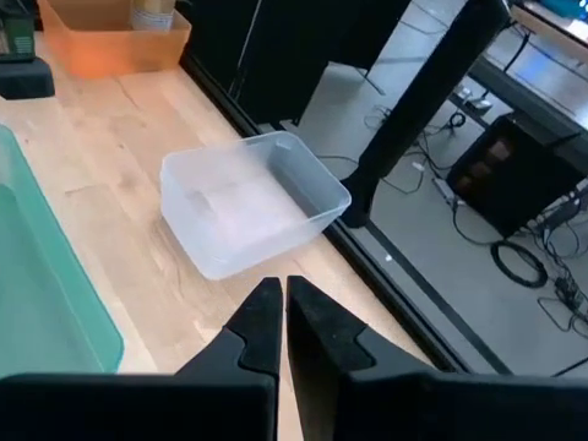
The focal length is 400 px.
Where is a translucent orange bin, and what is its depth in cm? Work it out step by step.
Pixel: (98, 48)
Edge pixels: (45, 39), (186, 39)
Apparent size = 186 − 45 = 141 px
True size ≈ 19.1 cm
Depth = focal length × true size ÷ apparent size = 400 × 19.1 ÷ 141 = 54.2 cm
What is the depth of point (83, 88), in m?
0.52
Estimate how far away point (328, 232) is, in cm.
47.9
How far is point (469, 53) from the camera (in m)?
1.29
